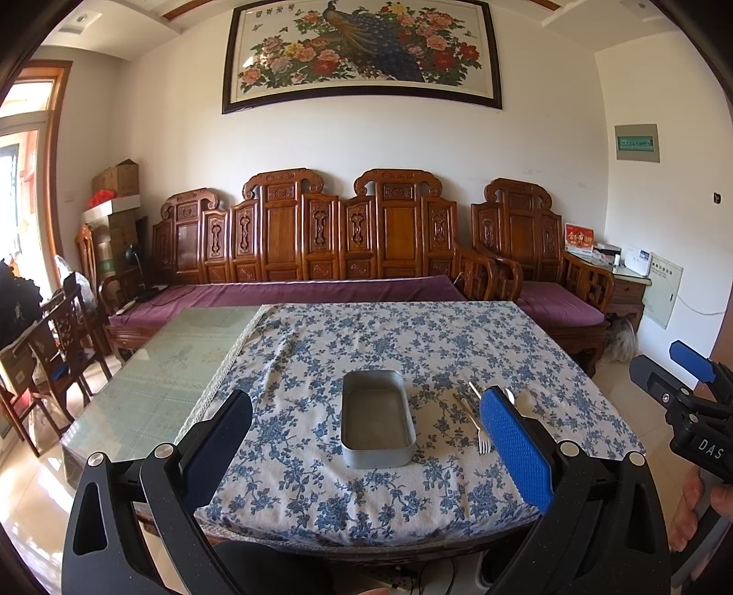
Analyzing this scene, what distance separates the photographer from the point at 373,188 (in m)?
1.57

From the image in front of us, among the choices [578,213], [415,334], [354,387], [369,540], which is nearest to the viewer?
[369,540]

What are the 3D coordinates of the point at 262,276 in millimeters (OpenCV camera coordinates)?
(-648, -220, 1669)

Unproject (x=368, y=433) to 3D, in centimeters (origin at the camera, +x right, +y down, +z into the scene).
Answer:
(0.5, 22.9, 49.3)

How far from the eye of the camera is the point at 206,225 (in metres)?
1.61

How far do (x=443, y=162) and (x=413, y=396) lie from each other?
1494 millimetres

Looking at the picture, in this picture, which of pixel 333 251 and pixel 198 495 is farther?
pixel 333 251

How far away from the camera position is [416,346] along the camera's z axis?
30.45 inches

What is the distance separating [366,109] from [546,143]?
125.8 centimetres

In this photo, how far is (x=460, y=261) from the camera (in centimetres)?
154.2

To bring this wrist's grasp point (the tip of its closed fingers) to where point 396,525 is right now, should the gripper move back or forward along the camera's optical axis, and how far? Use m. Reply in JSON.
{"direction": "forward", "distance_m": 0.191}

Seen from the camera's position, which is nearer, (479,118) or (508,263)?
(508,263)

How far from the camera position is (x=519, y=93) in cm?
126.9

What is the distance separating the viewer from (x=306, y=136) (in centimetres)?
146.3

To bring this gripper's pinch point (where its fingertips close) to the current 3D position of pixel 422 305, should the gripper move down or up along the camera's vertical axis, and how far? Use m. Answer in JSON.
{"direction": "up", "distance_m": 0.056}

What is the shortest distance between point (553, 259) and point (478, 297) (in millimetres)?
870

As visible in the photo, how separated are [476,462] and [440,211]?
1.47 meters

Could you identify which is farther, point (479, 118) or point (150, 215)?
point (150, 215)

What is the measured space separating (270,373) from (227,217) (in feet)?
4.54

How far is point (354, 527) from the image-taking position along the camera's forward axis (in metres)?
0.32

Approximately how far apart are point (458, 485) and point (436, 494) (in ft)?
0.14

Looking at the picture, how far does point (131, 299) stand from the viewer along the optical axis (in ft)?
4.50

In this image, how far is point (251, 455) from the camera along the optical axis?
1.421 feet

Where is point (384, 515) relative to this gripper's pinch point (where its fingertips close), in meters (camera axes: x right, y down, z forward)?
(0.027, 0.268, 0.208)

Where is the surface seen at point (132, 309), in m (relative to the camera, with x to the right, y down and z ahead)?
(-1.410, -0.014, 1.266)

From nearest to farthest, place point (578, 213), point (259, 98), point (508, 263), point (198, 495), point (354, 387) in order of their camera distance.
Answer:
point (198, 495)
point (354, 387)
point (508, 263)
point (259, 98)
point (578, 213)

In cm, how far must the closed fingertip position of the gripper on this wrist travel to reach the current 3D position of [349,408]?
45.7
